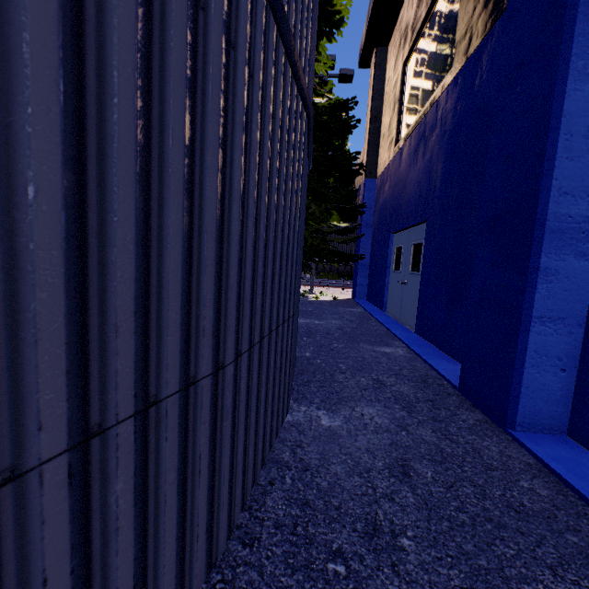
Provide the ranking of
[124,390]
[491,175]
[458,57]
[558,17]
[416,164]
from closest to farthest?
[124,390]
[558,17]
[491,175]
[458,57]
[416,164]

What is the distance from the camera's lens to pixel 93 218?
2.34ft

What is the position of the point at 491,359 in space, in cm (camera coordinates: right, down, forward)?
(202, 67, 302)

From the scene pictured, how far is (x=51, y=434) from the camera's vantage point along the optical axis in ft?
2.20

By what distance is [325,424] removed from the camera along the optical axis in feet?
8.85

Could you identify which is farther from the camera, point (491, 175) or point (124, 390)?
point (491, 175)

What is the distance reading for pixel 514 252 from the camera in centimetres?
279

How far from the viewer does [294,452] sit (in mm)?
2277

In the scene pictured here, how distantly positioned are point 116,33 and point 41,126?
1.09 ft

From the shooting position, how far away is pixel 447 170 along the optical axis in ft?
18.0

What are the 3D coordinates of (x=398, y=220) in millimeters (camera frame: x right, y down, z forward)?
(3013, -2156, 8570)

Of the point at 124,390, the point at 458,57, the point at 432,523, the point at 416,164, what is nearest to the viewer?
the point at 124,390

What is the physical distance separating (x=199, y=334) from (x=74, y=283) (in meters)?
0.50

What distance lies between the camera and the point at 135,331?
2.81 feet

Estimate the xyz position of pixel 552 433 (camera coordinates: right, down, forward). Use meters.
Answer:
(2.35, 1.26, 2.68)

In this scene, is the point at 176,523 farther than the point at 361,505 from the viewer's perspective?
No

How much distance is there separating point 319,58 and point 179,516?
46.4ft

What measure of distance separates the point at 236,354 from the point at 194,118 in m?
0.99

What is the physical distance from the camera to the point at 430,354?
5000 mm

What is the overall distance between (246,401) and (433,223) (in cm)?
571

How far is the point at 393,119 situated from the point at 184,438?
37.9 ft

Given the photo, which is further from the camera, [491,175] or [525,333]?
[491,175]

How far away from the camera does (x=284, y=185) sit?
6.71 ft
